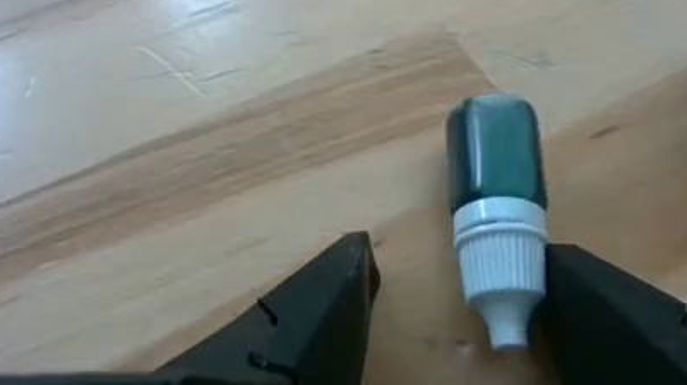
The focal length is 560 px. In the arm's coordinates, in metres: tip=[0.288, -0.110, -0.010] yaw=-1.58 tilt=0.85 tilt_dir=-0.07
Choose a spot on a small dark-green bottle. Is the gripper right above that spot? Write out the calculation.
Small dark-green bottle: pixel (495, 177)
Spot straight below the gripper: (457, 261)
Gap right in the picture ≈ 0.005 m
Gap up in the picture ≈ 0.009 m
Picture right, in the arm's axes = (cos(yaw), sin(yaw)) = (cos(-1.58), sin(-1.58)) = (-0.009, -1.000)
Picture up, in the arm's axes = (-sin(yaw), cos(yaw)) = (1.000, -0.009)
Move = gap right × picture right + gap up × picture up = 0.005 × (-0.009, -1.000) + 0.009 × (1.000, -0.009) = (0.009, -0.005) m
New position = tip + move = (0.288, -0.110) + (0.009, -0.005) = (0.297, -0.115) m
Length of the move = √(0.009² + (-0.005)²) = 0.010 m
Lined up (within 0.02 m)? 0.010 < 0.02, so yes
